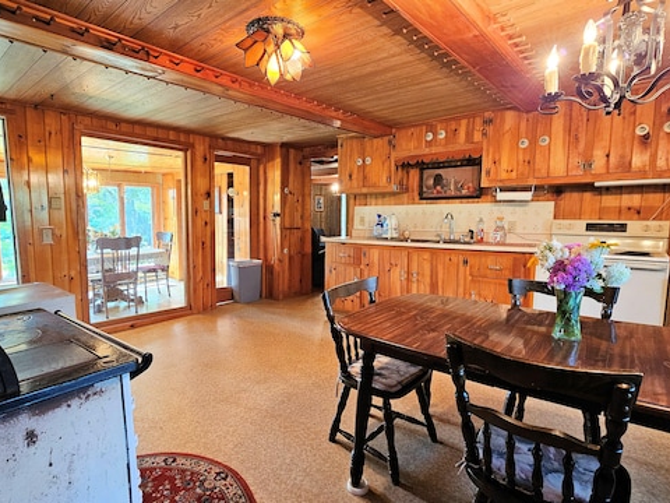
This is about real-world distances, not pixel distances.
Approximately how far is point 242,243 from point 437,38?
13.6 feet

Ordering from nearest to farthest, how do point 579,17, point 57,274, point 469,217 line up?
1. point 579,17
2. point 57,274
3. point 469,217

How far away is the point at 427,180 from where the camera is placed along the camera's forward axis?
179 inches

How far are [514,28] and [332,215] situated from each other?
18.5 feet

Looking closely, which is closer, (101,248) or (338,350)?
(338,350)

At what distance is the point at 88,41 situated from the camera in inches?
77.9

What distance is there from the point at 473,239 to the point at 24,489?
4.13 m

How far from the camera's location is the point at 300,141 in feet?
16.7

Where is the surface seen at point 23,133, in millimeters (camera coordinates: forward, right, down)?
(3150, -2810, -1061)

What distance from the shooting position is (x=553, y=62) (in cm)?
177

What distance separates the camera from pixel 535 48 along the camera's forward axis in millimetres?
2447

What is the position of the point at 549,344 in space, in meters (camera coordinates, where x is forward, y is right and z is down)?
(1.49, 0.81, 0.36)

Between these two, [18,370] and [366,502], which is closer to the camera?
[18,370]

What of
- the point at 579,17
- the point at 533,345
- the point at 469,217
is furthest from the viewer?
the point at 469,217

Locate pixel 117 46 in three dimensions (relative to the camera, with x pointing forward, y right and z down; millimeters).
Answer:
(2085, -1272, -1194)

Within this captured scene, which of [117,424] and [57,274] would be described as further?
[57,274]

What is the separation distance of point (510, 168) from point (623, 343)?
2.64m

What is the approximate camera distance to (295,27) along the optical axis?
6.38ft

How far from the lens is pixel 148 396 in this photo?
8.16ft

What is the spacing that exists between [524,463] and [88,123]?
14.2ft

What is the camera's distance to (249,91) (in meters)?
2.84

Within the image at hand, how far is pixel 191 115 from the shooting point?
364cm

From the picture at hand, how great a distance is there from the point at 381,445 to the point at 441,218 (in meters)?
3.00
